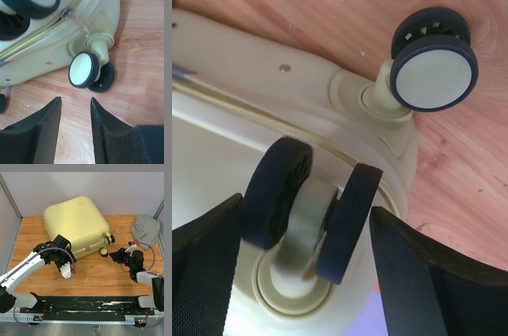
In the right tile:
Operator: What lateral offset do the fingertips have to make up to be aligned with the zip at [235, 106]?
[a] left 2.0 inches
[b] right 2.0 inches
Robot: a
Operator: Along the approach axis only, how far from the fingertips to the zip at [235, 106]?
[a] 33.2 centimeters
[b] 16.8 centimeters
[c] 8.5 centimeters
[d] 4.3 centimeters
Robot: c
